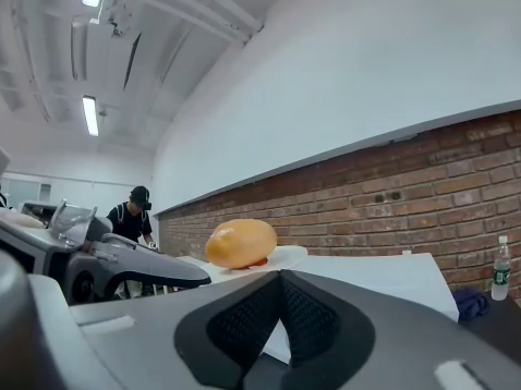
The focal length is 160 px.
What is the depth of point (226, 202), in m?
1.381
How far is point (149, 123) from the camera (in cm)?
252.2
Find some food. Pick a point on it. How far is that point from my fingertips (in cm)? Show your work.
Where the fingertips would meet: at (273, 267), depth ≈ 10.7 cm
Food: at (241, 242), depth ≈ 18.2 cm
Forward = object depth − fingertip depth = 18.2 − 10.7 = 7.5 cm
Right of the fingertips ≈ -4.2 cm
Down from the fingertips ≈ 0.7 cm
Total distance = √(forward² + right² + down²) = √(7.5² + (-4.2)² + 0.7²) = 8.6 cm
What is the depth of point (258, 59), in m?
1.064
